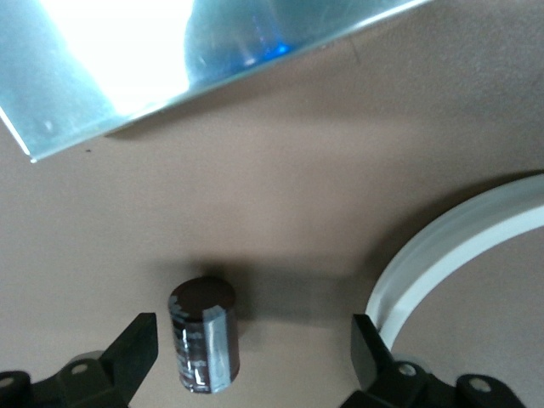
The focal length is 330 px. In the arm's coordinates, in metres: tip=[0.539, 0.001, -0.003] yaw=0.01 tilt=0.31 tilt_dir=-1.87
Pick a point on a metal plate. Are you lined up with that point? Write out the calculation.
Metal plate: at (170, 60)
Going straight down, the gripper lands at: (255, 325)
Error right in the image ≈ -0.011 m
Error up in the image ≈ 0.122 m
Image right, in the arm's axes = (cos(yaw), sin(yaw)) = (cos(0.01), sin(0.01)) = (1.000, 0.010)
Image up, in the arm's axes = (-sin(yaw), cos(yaw)) = (-0.010, 1.000)
Move = error right × image right + error up × image up = -0.011 × (1.000, 0.010) + 0.122 × (-0.010, 1.000) = (-0.012, 0.122) m
Goal = tip + move = (0.539, 0.001) + (-0.012, 0.122) = (0.527, 0.123) m
Length of the move = √((-0.012)² + 0.122²) = 0.123 m
Lined up (within 0.02 m)? 0.123 ≥ 0.02, so no
